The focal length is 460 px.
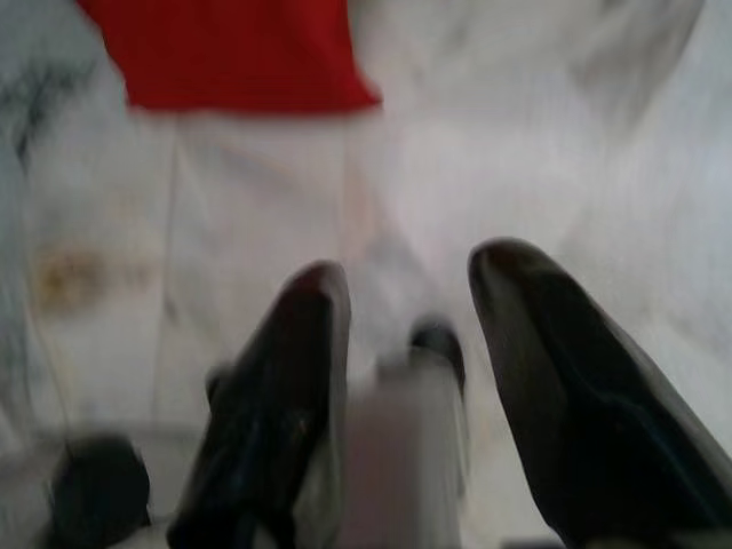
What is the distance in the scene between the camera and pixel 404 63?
63.4cm

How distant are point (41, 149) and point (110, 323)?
0.336 metres

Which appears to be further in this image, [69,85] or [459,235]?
[69,85]

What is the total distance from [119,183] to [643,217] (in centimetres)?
78.3

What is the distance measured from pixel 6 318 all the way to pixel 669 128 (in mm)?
1066

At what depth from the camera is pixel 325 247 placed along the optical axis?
0.661 meters

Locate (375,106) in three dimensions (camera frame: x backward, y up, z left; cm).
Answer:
(-63.8, 22.8, -1.6)

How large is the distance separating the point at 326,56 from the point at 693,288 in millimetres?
534

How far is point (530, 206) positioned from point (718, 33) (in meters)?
0.305

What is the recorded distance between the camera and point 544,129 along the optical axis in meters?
0.602

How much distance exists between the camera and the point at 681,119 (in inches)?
22.60

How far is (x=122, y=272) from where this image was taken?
747mm

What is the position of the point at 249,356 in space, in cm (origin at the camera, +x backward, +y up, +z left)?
(-6.4, -1.2, 1.6)

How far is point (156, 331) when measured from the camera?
72.5 cm

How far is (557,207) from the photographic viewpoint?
1.970 ft

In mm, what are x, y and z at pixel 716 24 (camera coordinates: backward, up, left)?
(-567, 305, -435)

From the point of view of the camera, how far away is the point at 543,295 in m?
0.069

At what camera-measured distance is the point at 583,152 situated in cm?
59.4

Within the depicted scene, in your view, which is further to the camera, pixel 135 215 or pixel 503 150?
pixel 135 215

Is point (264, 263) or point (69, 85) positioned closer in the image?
point (264, 263)

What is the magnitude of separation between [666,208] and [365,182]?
38.9cm
